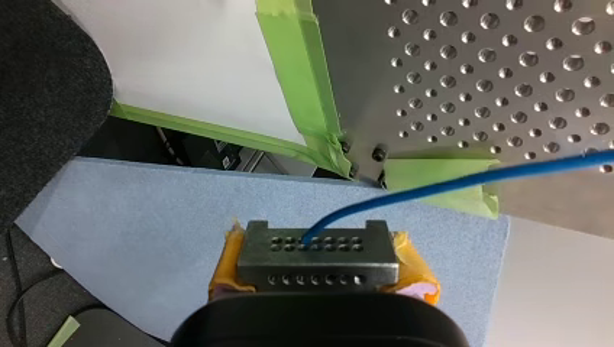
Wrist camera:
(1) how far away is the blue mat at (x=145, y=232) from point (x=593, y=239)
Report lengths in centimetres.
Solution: approx. 45.5 centimeters
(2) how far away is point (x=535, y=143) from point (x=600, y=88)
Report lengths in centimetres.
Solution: approx. 5.1 centimeters
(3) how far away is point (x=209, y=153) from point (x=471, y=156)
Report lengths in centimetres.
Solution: approx. 73.1 centimeters
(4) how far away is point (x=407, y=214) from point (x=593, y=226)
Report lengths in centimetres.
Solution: approx. 13.7 centimeters
